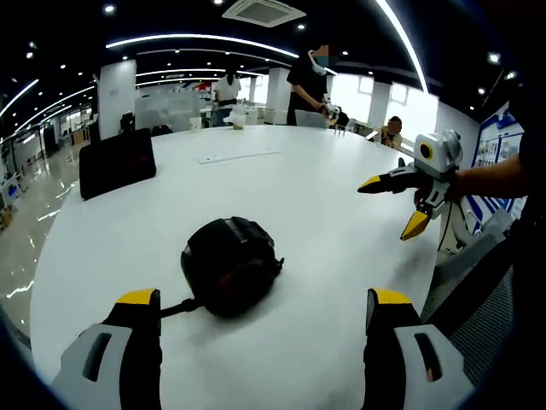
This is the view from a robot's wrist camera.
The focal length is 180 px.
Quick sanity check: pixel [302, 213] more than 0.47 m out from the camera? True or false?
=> False.
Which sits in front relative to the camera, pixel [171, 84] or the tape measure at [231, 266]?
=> The tape measure at [231, 266].
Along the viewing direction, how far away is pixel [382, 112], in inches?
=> Around 161 in.
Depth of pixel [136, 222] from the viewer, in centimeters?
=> Around 26 cm.
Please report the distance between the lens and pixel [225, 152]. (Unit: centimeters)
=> Around 60 cm.
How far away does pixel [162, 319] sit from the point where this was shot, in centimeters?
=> Around 14 cm.
